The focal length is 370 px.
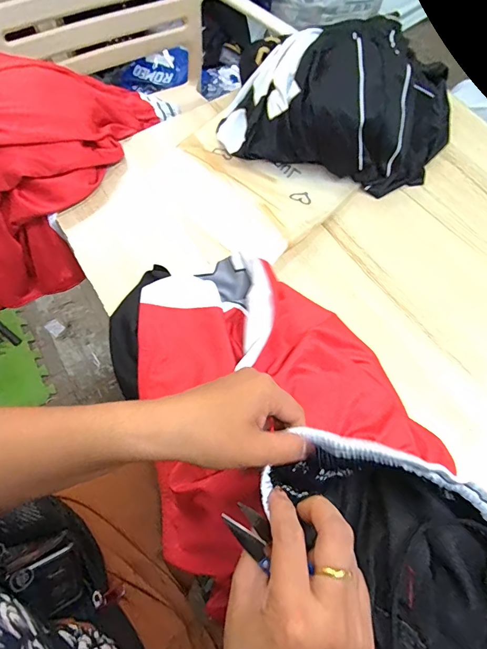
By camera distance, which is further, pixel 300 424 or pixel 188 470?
pixel 188 470

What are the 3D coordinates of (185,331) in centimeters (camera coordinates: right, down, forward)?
(-6.0, 0.7, 38.7)

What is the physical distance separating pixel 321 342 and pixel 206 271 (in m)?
0.158

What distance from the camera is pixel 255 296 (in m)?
0.379

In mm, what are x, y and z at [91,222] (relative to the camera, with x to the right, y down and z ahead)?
(-194, -130, 476)

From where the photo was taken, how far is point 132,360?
0.384 metres

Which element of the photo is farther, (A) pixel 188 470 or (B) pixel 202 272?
(B) pixel 202 272

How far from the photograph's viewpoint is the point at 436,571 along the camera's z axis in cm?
28.0

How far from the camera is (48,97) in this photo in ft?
1.492

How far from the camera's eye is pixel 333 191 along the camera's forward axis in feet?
1.598

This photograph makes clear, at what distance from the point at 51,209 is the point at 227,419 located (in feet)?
1.282

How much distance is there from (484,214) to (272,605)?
504mm

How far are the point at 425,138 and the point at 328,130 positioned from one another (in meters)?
0.142

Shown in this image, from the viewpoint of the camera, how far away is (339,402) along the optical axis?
14.18 inches

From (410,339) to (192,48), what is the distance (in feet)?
2.882

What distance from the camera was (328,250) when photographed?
0.457 meters

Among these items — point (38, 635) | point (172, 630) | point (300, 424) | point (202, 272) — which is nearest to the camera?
point (38, 635)

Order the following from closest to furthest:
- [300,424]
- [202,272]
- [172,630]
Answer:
[300,424]
[172,630]
[202,272]

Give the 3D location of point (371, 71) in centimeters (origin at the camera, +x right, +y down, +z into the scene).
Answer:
(15.4, -30.5, 44.9)

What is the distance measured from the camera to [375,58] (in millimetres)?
455

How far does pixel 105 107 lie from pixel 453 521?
2.046 feet

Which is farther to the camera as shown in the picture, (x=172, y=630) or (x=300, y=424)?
(x=172, y=630)

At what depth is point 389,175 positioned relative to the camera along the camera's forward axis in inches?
18.97
